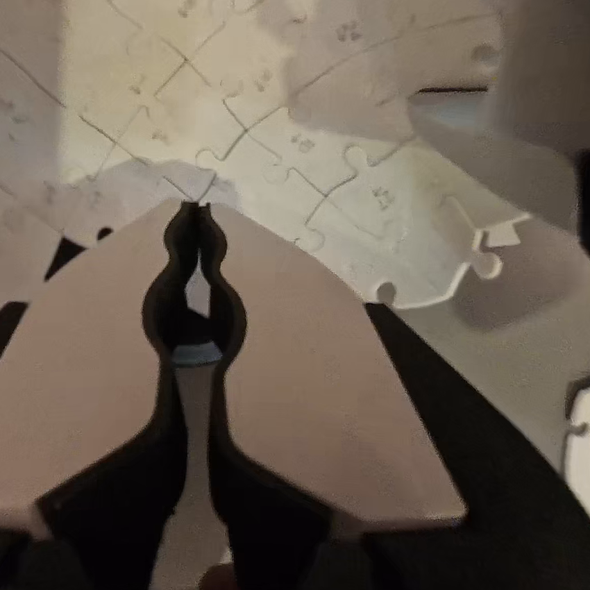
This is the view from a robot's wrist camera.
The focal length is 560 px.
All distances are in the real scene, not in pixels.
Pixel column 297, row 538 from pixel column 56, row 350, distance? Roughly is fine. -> around 4 cm
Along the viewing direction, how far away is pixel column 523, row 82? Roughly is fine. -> around 9 cm
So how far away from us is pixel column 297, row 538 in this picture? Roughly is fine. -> around 7 cm
